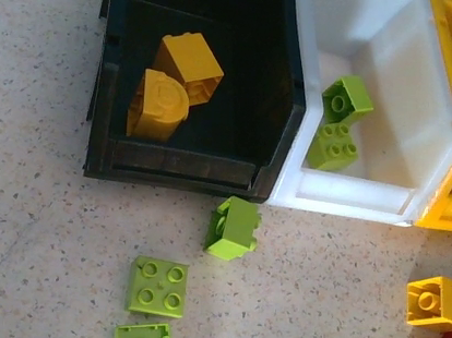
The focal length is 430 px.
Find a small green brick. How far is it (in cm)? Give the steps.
Pixel: (234, 228)
Edge pixels: (226, 260), (241, 199)
Apparent size = sqrt((241 - 226)**2 + (260 - 199)**2) = 63 px
Real size ~ 4.2 cm
Distance = focal length * real size / apparent size = 430 * 4.2 / 63 = 28.7 cm
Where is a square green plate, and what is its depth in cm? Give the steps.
Pixel: (158, 287)
Edge pixels: (129, 282), (185, 291)
Apparent size = sqrt((185 - 129)**2 + (291 - 282)**2) = 57 px
Real size ~ 3.4 cm
Distance = focal length * real size / apparent size = 430 * 3.4 / 57 = 25.6 cm
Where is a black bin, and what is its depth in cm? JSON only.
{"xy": [190, 167], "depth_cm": 26.0}
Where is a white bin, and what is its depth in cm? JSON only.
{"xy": [397, 75], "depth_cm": 33.3}
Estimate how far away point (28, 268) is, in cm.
24.9
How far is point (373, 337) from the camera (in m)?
0.30
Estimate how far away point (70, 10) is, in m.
0.32
